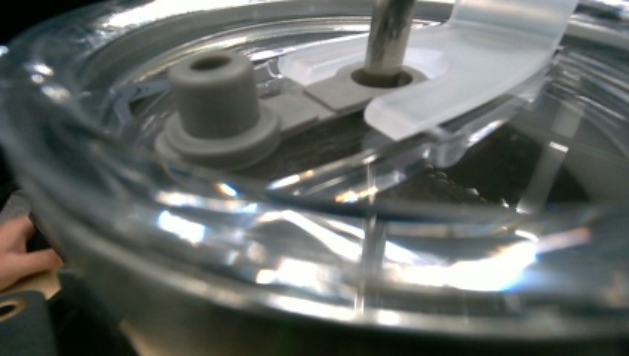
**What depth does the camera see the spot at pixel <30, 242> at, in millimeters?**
374

